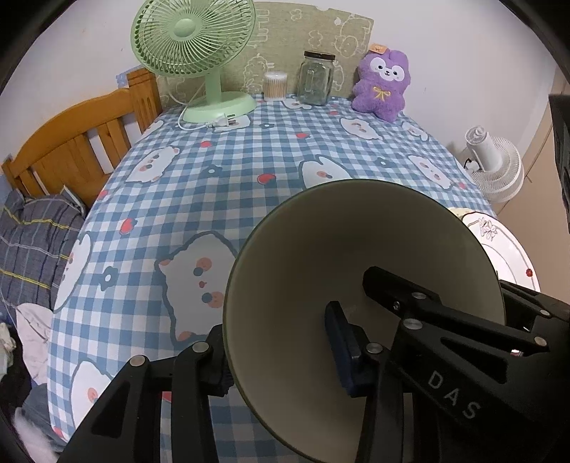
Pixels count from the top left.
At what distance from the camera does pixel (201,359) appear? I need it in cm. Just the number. 6.8
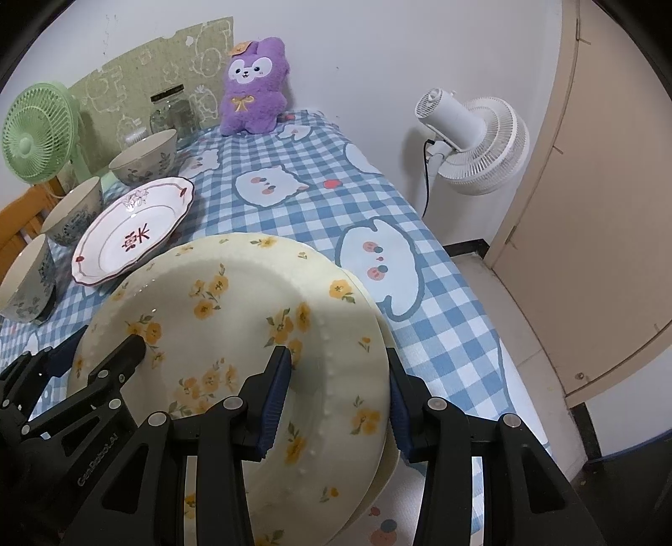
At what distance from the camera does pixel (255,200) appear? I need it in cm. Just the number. 26.9
